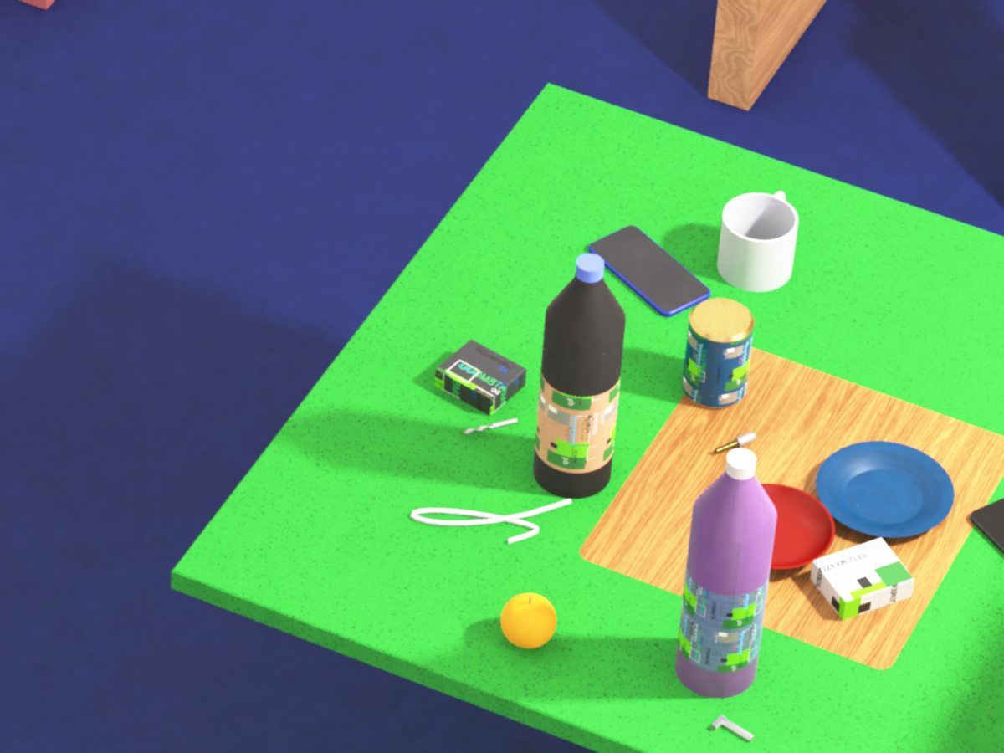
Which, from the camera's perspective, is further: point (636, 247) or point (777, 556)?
point (636, 247)

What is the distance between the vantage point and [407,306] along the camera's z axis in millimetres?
5131

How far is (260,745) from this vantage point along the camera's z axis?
214.16 inches

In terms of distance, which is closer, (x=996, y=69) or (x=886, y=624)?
(x=886, y=624)

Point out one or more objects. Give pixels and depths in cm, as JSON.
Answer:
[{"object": "hex key", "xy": [731, 727], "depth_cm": 465.5}, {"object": "mug", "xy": [757, 242], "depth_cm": 513.1}]

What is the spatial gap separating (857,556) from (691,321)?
34.8cm

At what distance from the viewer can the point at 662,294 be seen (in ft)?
16.925

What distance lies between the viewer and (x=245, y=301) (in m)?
6.047

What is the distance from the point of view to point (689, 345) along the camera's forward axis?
4.990 m

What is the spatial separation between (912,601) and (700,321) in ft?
1.350

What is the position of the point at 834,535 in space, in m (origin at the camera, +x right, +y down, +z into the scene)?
(0.366, 0.176, 4.850)

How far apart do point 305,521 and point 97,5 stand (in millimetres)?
1844

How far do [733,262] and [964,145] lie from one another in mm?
1294

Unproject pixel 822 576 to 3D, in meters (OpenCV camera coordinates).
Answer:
(0.350, 0.219, 4.802)

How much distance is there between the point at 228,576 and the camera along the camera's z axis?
479.0 cm

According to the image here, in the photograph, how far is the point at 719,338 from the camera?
4.955 metres

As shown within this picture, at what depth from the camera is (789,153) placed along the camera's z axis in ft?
20.822

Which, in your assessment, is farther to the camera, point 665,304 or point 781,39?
point 781,39
